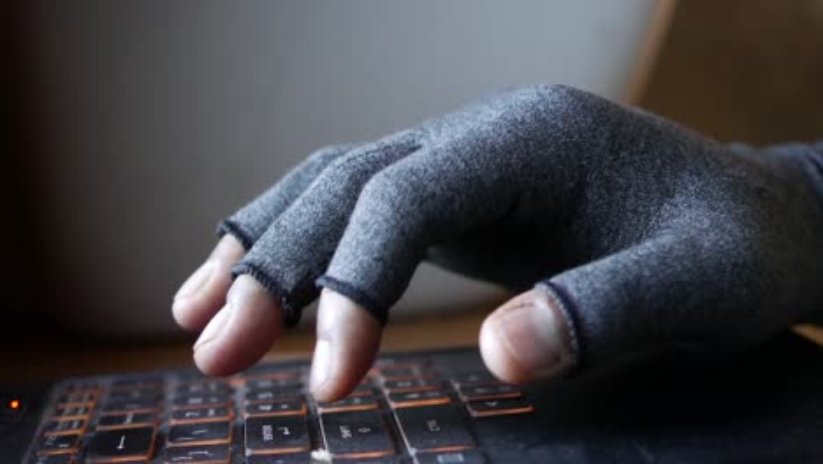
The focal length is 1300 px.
What's the z-distance of the keyboard key at pixel (433,427) from the camera (centimetres)?
30 cm

